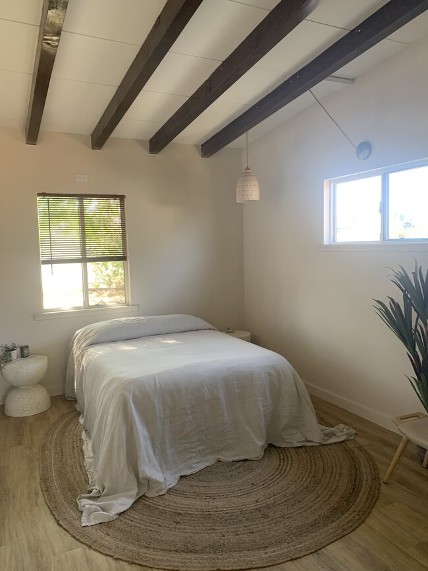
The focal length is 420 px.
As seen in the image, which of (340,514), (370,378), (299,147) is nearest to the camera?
(340,514)

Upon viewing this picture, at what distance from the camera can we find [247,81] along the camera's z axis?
123 inches

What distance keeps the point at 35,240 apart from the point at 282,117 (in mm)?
2565

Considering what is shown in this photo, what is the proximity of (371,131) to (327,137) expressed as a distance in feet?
1.57

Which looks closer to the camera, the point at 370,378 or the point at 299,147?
the point at 370,378

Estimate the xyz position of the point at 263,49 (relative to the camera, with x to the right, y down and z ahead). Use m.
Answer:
(0.28, -1.35, 2.40)

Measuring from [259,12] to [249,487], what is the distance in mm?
2644

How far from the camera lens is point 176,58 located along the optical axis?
271 centimetres

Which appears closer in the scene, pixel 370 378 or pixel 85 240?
pixel 370 378

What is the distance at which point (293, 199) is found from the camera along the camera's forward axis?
13.1 feet

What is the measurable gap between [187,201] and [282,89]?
66.5 inches

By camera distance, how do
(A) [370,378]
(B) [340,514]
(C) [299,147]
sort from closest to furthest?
(B) [340,514] → (A) [370,378] → (C) [299,147]

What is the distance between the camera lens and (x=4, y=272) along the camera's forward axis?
380cm

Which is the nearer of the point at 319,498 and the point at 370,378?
the point at 319,498

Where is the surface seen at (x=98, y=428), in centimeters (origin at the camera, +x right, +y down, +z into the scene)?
(-73, 90, 266)

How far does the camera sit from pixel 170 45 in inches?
89.6

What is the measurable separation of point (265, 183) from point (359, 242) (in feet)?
4.60

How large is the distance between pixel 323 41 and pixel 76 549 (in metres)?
3.11

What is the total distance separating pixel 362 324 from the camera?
3299mm

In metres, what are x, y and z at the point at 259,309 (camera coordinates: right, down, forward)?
(0.50, 0.26, 4.65)

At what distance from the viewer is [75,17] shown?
86.3 inches

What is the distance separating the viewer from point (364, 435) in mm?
3029

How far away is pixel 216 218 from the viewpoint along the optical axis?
4.70 m
